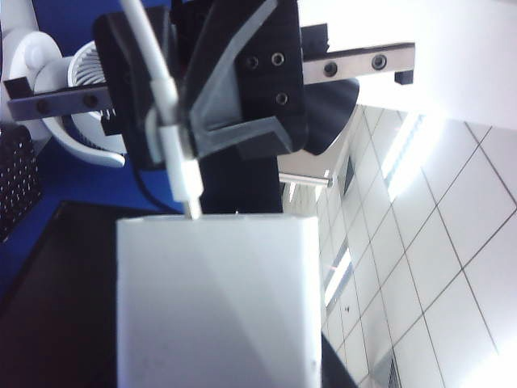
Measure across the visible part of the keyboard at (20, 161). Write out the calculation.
Real span: about 16.3 cm
Opposite edges: (20, 126), (20, 219)
Span in the image = 219 - 126 = 93 px
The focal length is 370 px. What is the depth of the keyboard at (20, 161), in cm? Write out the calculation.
Distance from the camera = focal length * real span / span in the image = 370 * 16.3 / 93 = 64.8 cm
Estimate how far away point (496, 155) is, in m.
2.695
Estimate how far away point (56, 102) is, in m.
0.173
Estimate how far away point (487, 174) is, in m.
2.739
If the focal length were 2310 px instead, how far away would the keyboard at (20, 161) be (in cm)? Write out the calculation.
Distance from the camera = focal length * real span / span in the image = 2310 * 16.3 / 93 = 404.9 cm
